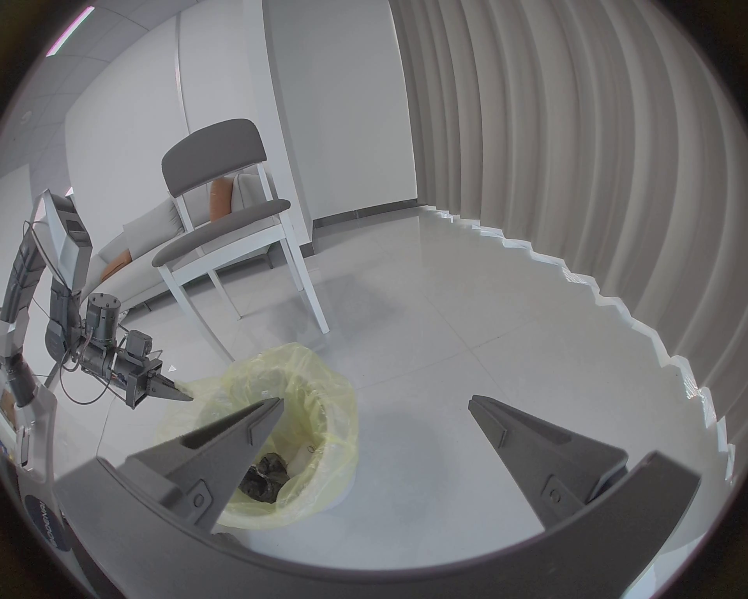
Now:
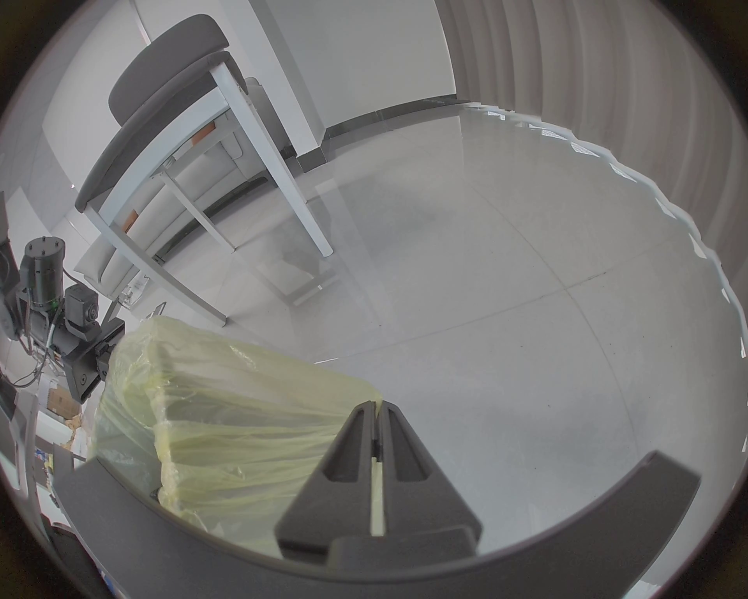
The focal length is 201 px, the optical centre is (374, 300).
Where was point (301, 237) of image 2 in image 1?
[302, 317]
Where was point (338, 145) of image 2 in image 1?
[320, 235]
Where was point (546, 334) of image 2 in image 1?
[456, 374]
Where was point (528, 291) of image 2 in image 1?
[446, 353]
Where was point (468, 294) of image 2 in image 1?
[412, 356]
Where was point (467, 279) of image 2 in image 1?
[412, 348]
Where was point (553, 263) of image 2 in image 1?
[463, 335]
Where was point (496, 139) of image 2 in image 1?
[440, 246]
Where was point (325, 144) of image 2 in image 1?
[314, 238]
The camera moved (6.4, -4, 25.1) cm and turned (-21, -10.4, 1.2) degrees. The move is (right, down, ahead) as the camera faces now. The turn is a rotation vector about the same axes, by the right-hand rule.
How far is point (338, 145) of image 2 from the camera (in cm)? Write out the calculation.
Match in image 1: (320, 235)
Lens distortion: too large to triangulate
Estimated depth ~ 112.9 cm
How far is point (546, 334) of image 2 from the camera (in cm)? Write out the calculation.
Match in image 1: (456, 374)
Lens distortion: too large to triangulate
Estimated depth ~ 22.8 cm
